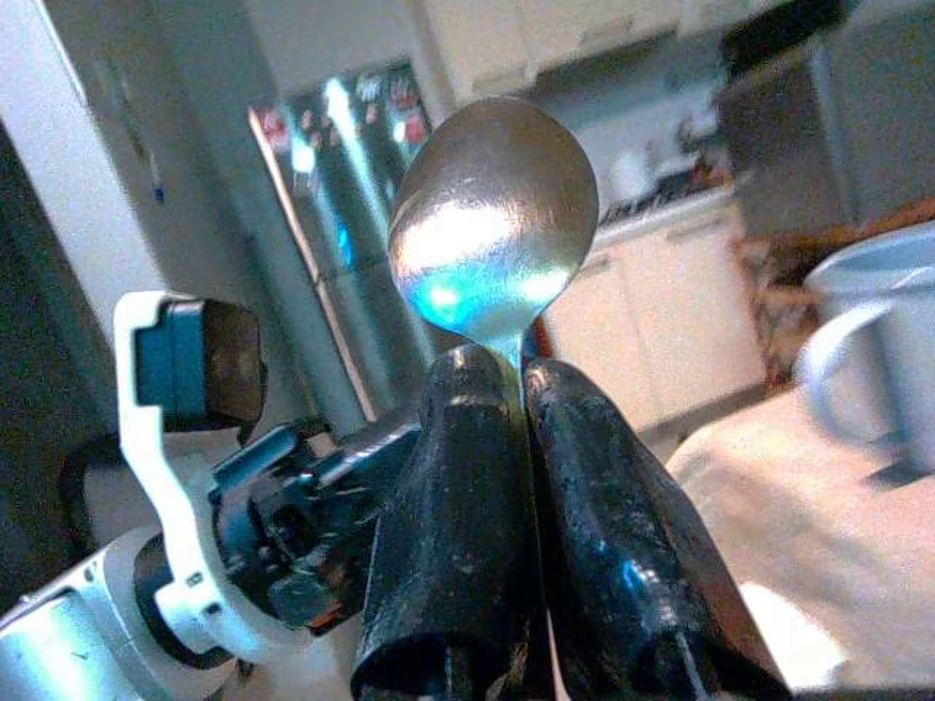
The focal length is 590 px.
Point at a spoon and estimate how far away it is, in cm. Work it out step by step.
Location: (494, 222)
Edges: (429, 322), (555, 120)
Apparent size = √((555 - 429)² + (322 - 120)²) = 238 px
Physical size ≈ 5.0 cm
Depth = focal length × physical size / apparent size = 590 × 5.0 / 238 = 12.4 cm
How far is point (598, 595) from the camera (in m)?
0.058
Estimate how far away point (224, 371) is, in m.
0.183
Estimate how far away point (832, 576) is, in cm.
20.2
